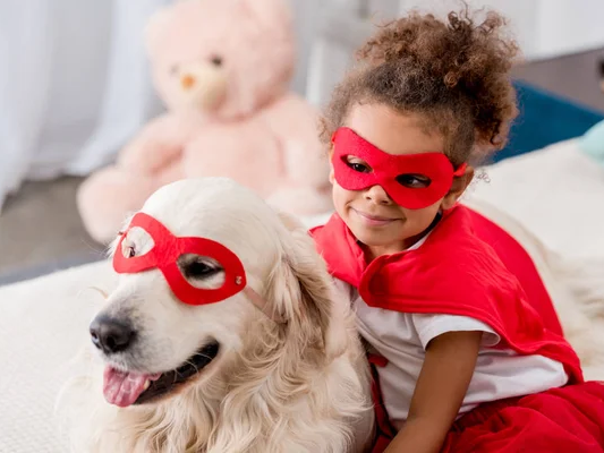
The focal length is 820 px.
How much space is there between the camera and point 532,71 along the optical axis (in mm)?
2708

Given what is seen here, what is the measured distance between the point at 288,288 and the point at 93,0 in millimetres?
2416

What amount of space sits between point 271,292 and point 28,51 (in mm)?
2228

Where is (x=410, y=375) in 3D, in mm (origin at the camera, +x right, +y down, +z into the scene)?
(148, 202, 1112)

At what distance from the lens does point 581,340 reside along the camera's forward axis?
4.57ft

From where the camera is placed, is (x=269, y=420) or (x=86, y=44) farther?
(x=86, y=44)

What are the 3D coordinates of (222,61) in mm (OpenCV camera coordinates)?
(-232, -482, 2399)

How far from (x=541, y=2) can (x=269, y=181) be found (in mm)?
1602

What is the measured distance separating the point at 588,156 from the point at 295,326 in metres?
1.37

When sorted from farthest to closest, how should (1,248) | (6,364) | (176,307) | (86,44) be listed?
(86,44), (1,248), (6,364), (176,307)

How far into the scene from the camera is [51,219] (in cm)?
285

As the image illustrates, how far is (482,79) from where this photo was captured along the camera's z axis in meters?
1.09

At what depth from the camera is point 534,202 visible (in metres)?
1.90

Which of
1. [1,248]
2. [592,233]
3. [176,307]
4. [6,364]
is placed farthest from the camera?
[1,248]

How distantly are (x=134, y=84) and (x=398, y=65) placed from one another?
217 centimetres

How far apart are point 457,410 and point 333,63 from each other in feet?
7.78

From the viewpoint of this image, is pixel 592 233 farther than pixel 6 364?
Yes

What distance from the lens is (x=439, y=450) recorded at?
3.42 ft

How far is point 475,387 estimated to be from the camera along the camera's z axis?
1.11 m

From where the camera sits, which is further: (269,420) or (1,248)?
(1,248)

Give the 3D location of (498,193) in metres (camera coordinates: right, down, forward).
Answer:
(0.46, -0.08, 1.92)

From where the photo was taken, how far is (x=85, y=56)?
316cm

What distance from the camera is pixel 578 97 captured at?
2488mm
